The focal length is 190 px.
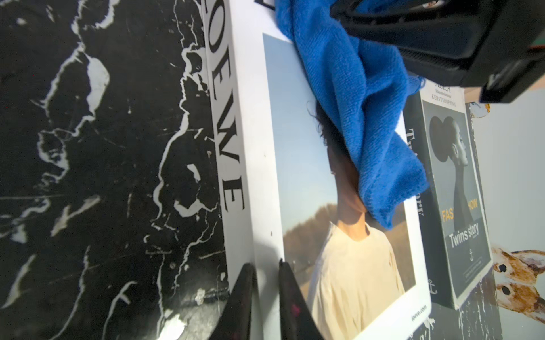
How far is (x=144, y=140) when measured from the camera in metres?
0.100

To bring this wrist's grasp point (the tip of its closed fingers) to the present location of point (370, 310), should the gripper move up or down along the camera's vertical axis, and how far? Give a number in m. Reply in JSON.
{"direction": "down", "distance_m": 0.043}

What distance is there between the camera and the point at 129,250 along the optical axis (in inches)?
3.62

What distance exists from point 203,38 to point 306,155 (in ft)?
0.317

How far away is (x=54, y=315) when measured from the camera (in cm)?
7.7

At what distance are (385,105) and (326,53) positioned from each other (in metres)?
0.049

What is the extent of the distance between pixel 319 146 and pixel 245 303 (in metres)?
0.092

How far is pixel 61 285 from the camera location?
0.260ft

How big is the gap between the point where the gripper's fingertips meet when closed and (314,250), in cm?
3.4

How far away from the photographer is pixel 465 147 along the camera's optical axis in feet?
0.834

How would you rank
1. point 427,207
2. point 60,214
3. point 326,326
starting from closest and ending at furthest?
point 60,214
point 326,326
point 427,207

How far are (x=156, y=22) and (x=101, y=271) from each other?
0.409 ft

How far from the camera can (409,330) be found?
15.5 cm

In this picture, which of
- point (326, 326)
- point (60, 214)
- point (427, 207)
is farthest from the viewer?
point (427, 207)

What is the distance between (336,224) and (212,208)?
0.080m

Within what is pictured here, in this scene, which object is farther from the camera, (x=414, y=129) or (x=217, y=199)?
(x=414, y=129)

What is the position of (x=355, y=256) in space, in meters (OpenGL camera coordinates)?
(0.060, -0.058, -0.130)

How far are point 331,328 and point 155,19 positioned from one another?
201mm

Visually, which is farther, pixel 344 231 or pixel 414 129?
pixel 414 129

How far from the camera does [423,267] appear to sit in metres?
0.175

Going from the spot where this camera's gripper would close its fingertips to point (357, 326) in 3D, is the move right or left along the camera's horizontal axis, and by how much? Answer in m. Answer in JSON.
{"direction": "right", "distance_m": 0.059}

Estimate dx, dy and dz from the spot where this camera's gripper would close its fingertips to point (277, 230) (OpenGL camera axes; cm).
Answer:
(0.5, 1.9, -0.4)

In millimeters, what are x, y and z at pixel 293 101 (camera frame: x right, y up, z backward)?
(16, 38, -119)

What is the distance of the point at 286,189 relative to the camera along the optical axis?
0.353 ft

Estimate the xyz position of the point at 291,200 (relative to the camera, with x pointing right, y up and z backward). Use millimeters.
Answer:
(13, -18, -109)

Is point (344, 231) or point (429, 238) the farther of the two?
point (429, 238)

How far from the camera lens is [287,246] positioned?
104mm
